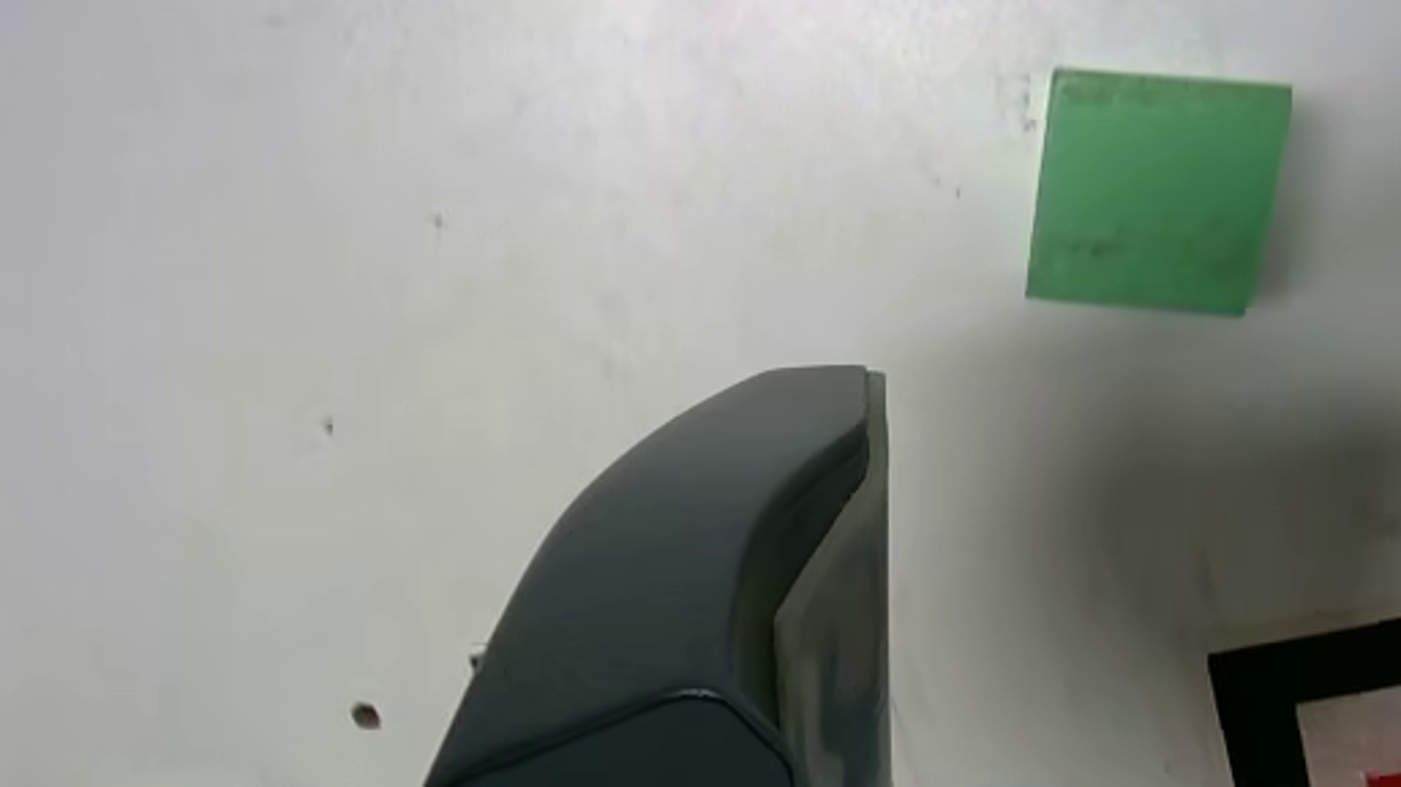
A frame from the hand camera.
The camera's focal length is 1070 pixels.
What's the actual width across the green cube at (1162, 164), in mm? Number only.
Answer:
40
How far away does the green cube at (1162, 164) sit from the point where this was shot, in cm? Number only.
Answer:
18.7
